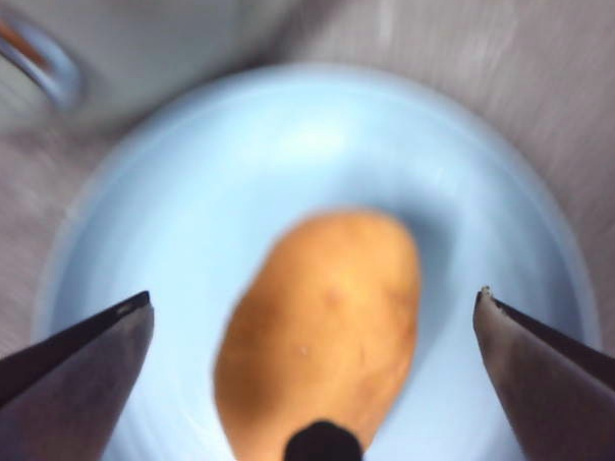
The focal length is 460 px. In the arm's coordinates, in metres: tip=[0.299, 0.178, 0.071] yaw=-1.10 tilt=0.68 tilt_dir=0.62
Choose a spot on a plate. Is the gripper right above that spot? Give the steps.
Plate: at (287, 156)
Spot straight below the gripper: (315, 303)
Offset right in the image ≈ -0.018 m
Offset up in the image ≈ 0.069 m
Image right, in the arm's axes = (cos(yaw), sin(yaw)) = (cos(-1.10), sin(-1.10)) = (0.454, -0.891)
Image up, in the arm's axes = (-sin(yaw), cos(yaw)) = (0.891, 0.454)
Move = offset right · image right + offset up · image up = -0.018 · (0.454, -0.891) + 0.069 · (0.891, 0.454) = (0.053, 0.047) m
Target = tip + move = (0.299, 0.178) + (0.053, 0.047) = (0.352, 0.225) m
Distance to move = √(0.053² + 0.047²) = 0.071 m
Lined up (within 0.02 m)? 0.071 ≥ 0.02, so no
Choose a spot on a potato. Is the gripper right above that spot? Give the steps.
Potato: at (323, 329)
Spot straight below the gripper: (315, 303)
Offset right in the image ≈ 0.003 m
Offset up in the image ≈ -0.007 m
Image right, in the arm's axes = (cos(yaw), sin(yaw)) = (cos(-1.10), sin(-1.10)) = (0.454, -0.891)
Image up, in the arm's axes = (-sin(yaw), cos(yaw)) = (0.891, 0.454)
Move = offset right · image right + offset up · image up = 0.003 · (0.454, -0.891) + (-0.007) · (0.891, 0.454) = (-0.005, -0.006) m
Target = tip + move = (0.299, 0.178) + (-0.005, -0.006) = (0.294, 0.172) m
Distance to move = √((-0.005)² + (-0.006)²) = 0.008 m
Lined up (within 0.02 m)? 0.008 < 0.02, so yes
